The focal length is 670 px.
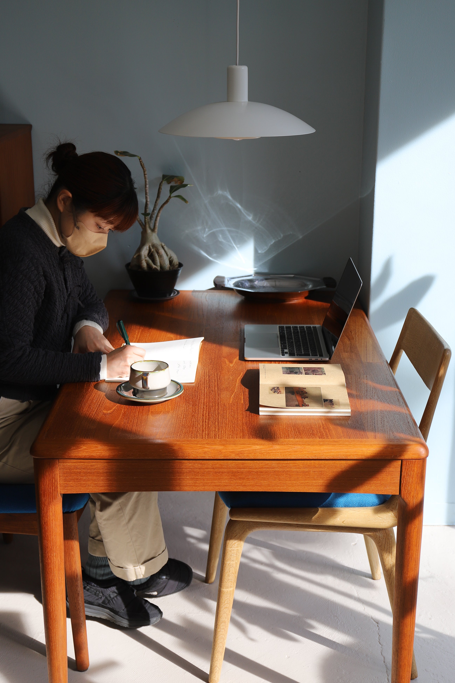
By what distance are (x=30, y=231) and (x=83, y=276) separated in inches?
16.9

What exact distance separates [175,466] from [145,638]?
790mm

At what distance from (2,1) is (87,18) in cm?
32

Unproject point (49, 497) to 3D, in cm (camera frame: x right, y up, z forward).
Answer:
(-39, -34, 145)

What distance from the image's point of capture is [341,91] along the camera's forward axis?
8.53ft

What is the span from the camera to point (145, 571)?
78.0 inches

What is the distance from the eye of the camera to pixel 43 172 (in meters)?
2.71

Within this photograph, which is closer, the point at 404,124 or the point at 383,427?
the point at 383,427

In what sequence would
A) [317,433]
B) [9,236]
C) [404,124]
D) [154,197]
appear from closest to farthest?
[317,433], [9,236], [404,124], [154,197]

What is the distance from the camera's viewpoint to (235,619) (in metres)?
2.01

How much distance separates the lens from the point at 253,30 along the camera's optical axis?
2549 mm

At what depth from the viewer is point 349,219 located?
273 centimetres

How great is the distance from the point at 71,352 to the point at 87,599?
75 cm

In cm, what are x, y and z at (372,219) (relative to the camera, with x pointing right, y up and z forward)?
(51, 43, 235)

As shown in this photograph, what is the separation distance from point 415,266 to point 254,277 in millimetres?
667

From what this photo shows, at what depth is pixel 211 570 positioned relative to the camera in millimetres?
2148

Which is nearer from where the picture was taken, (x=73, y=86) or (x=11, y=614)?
(x=11, y=614)

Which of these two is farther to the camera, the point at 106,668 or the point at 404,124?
the point at 404,124

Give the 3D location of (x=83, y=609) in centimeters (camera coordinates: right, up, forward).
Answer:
(-38, -70, 174)

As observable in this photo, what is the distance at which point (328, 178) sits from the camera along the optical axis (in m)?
2.70

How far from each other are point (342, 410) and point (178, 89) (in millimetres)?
1622

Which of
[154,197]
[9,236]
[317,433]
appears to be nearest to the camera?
[317,433]

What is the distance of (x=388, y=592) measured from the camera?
66.9 inches
